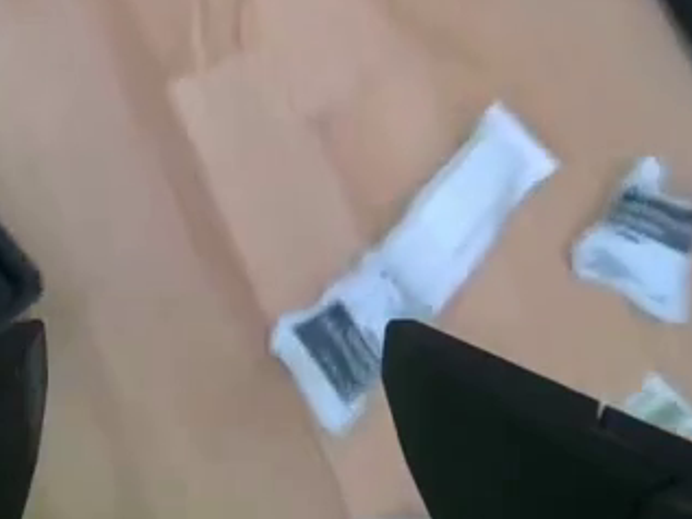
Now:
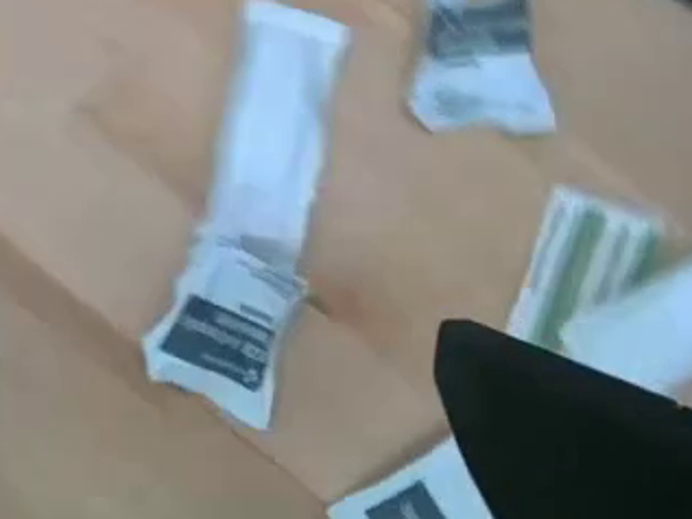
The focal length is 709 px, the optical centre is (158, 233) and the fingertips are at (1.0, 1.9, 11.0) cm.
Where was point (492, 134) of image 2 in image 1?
[623, 301]
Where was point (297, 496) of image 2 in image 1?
[332, 503]
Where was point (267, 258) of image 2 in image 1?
[407, 304]
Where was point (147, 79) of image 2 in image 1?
[381, 121]
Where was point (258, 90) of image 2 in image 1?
[463, 174]
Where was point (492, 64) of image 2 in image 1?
[651, 249]
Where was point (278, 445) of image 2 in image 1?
[339, 456]
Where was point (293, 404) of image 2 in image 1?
[369, 430]
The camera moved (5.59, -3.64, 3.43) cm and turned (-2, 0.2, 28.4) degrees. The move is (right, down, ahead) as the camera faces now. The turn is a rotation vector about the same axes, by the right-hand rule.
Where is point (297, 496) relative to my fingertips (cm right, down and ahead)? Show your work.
Same point in image 1: (332, 503)
Lens distortion: small
Without the rotation = (332, 503) rotated by (2, -0.2, -28.4) degrees = (428, 363)
Shift in y = 363 − 496 = -133 px
Pixels from centre = 363 − 233 = 130 px
Depth = (focal length × move down − pixels from centre × move ahead) ÷ shift = (709 × (-3.64) − 130 × 3.43) ÷ (-133) = (-2580.76 − 445.9) ÷ (-133) = -3026.66 ÷ (-133) = 22.8 cm
Right of the camera = (x − centre x) × depth ÷ focal length = (297 − 158) × 22.8 ÷ 709 = 4.5 cm
Down from the camera = (y − centre y) × depth ÷ focal length = (496 − 233) × 22.8 ÷ 709 = 8.5 cm
From the fingertips = (right, down, depth) − fingertips = (4.5, 8.5, 22.8) − (1.0, 1.9, 11.0) = (3.5, 6.6, 11.8) cm
Is that point where the fingertips would close? no
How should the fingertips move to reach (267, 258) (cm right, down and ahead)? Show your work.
Same point in image 1: (407, 304)
Lens distortion: small
Without the rotation = (407, 304) rotated by (2, -0.2, -28.4) degrees = (402, 154)
Shift in x = 402 − 267 = 135 px
Pixels from centre = 402 − 158 = 244 px
Depth = (focal length × move right − pixels from centre × move ahead) ÷ shift = (709 × 5.59 − 244 × 3.43) ÷ 135 = (3963.31 − 836.92) ÷ 135 = 3126.39 ÷ 135 = 23.2 cm
Right of the camera = (x − centre x) × depth ÷ focal length = (267 − 158) × 23.2 ÷ 709 = 3.6 cm
Down from the camera = (y − centre y) × depth ÷ focal length = (258 − 233) × 23.2 ÷ 709 = 0.8 cm
From the fingertips = (right, down, depth) − fingertips = (3.6, 0.8, 23.2) − (1.0, 1.9, 11.0) = (2.6, -1.1, 12.2) cm
Is that point where the fingertips would close? no
